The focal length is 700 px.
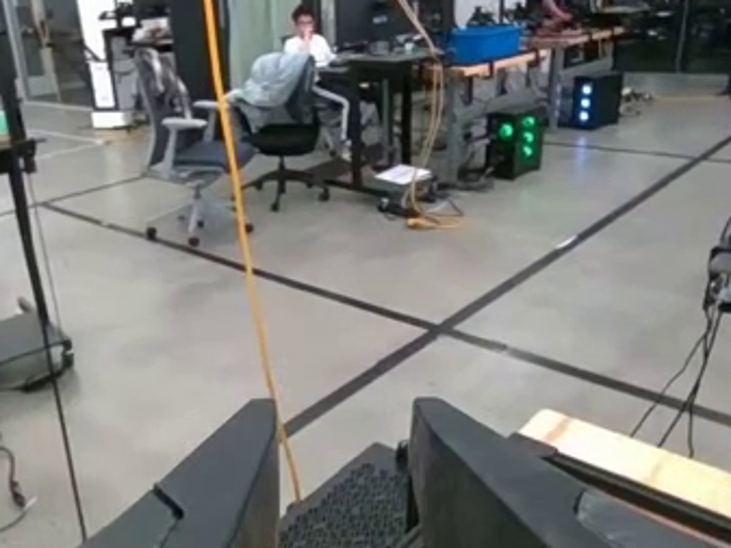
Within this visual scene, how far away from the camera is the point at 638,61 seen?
623.7 cm

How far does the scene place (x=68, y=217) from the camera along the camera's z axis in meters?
4.691

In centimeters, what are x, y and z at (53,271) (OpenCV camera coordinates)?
(-176.0, -1.5, 376.6)

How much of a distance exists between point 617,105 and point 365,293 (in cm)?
374.0

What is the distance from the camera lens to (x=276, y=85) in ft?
15.491

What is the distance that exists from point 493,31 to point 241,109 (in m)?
1.794

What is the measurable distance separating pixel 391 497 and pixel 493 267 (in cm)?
260.8

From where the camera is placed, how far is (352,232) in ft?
13.972

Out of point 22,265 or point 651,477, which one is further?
point 22,265

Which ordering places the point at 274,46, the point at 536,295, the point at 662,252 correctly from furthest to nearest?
the point at 274,46, the point at 662,252, the point at 536,295

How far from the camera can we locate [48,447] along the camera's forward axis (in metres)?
2.302

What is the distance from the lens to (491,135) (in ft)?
16.701

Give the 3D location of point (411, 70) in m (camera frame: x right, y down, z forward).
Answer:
(0.267, -1.272, 4.502)

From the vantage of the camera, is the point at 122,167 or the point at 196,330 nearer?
the point at 196,330

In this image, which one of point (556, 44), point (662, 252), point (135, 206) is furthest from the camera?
point (556, 44)

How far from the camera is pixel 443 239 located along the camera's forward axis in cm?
409.3

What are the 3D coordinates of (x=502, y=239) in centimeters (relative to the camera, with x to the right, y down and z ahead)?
(74.6, -19.1, 406.7)

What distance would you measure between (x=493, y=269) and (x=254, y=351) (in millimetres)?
1375

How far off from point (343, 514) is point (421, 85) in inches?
158.99

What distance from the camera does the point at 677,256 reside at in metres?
3.773

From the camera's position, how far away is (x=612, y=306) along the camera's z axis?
129.48 inches

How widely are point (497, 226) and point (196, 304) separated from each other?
1873 mm
